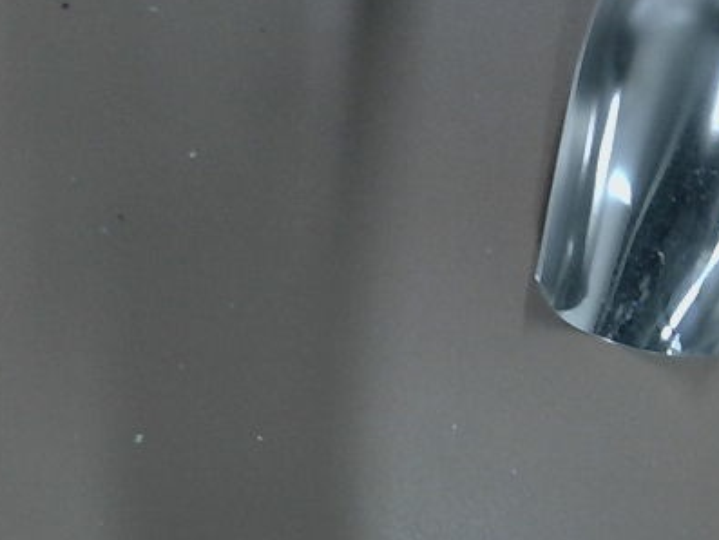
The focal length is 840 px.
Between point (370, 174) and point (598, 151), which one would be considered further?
point (370, 174)

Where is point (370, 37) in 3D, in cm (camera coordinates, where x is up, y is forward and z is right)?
(8.1, 29.0, 0.4)

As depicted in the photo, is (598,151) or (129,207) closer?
(598,151)

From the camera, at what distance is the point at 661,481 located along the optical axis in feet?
0.955

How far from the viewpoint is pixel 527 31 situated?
28.4 centimetres

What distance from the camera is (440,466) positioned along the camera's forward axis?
11.75 inches

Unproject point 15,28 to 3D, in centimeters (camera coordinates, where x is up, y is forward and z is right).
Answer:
(8.5, 30.2, -12.0)

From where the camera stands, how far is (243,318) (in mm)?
301

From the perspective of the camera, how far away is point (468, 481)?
11.73 inches

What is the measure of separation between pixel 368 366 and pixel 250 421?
0.153 feet

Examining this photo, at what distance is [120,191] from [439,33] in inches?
4.91

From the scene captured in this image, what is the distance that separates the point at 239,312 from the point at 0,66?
12.0cm

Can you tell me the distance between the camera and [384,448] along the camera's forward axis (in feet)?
0.984

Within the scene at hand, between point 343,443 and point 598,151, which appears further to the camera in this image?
point 343,443

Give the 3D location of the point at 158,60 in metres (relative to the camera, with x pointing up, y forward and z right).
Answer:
(0.073, 0.298, -0.070)

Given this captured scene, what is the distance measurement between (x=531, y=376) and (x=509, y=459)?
31 mm

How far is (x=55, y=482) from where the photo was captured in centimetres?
31.2

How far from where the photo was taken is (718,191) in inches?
10.17

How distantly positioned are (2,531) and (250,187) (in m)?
0.155

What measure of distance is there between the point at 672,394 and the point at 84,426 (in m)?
0.210

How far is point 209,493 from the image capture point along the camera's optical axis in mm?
307
